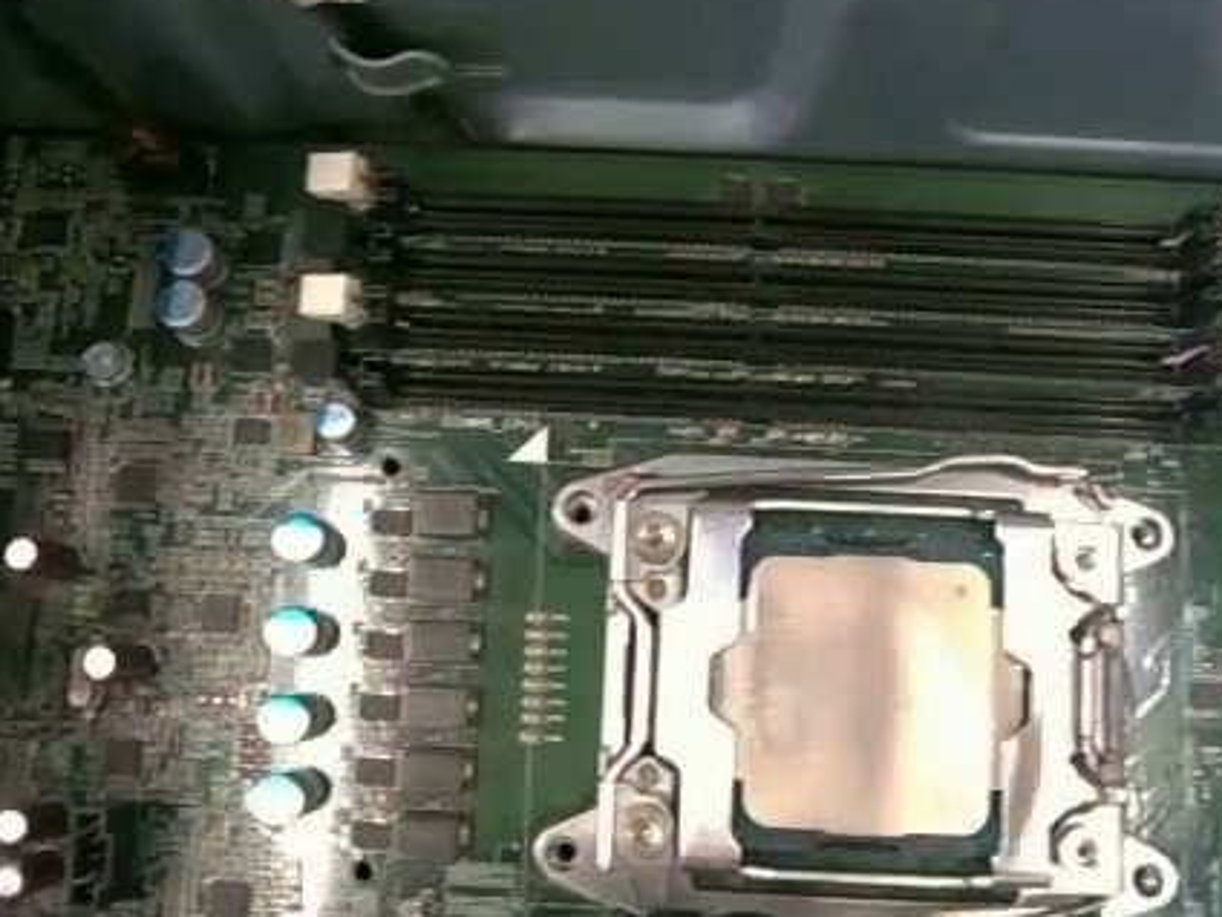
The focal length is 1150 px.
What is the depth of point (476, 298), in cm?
19.3
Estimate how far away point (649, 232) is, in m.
0.192
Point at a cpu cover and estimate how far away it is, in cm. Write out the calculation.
Pixel: (687, 681)
Endpoints: (606, 694), (1122, 694)
Apparent size = 1122 − 606 = 516 px
Physical size ≈ 8.2 cm
Depth = focal length × physical size ÷ apparent size = 1150 × 8.2 ÷ 516 = 18.3 cm
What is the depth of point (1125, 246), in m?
0.192
